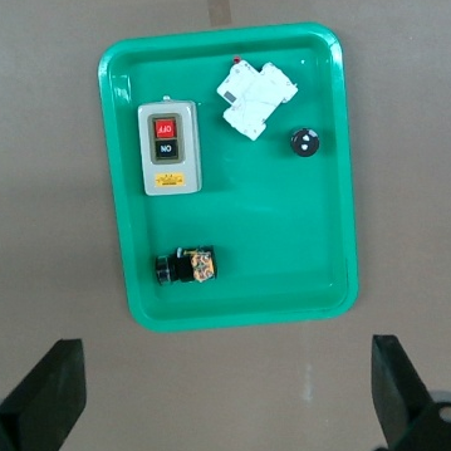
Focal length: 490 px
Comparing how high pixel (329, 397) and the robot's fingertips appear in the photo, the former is lower.
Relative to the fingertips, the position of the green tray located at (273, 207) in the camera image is higher.
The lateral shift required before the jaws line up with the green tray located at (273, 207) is 2.3 cm right.
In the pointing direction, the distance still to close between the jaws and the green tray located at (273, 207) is 40.3 cm.
